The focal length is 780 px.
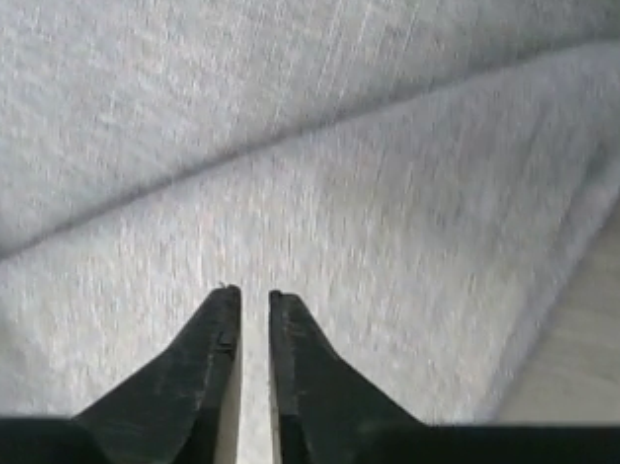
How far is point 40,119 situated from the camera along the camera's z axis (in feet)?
0.792

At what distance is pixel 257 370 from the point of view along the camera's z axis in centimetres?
23.2

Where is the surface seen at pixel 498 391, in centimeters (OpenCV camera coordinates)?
(4.7, 4.0, 19.8)

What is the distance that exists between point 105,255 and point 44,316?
0.145 feet

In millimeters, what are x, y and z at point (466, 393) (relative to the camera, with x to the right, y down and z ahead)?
(40, 42, 203)

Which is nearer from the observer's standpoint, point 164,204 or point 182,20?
point 182,20

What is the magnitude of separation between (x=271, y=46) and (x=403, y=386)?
96 mm

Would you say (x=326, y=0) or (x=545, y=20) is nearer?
(x=545, y=20)

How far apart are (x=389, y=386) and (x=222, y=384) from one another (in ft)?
0.389

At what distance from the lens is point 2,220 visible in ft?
0.884

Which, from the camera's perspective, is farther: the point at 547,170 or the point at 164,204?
the point at 164,204

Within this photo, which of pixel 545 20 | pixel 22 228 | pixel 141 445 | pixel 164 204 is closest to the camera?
pixel 141 445

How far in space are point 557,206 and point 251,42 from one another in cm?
8.4

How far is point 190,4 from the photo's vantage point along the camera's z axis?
0.199 m

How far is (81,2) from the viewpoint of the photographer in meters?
0.216

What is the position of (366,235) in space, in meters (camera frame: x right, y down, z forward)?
(0.014, 0.001, 0.200)

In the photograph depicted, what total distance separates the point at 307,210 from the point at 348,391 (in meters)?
0.114

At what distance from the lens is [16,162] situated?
254mm

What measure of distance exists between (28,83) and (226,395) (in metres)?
0.171

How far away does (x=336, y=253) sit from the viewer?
0.677 ft

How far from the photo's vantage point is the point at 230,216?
0.708 feet

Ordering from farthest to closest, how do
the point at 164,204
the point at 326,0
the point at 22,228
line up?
the point at 22,228, the point at 164,204, the point at 326,0

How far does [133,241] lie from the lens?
236 millimetres
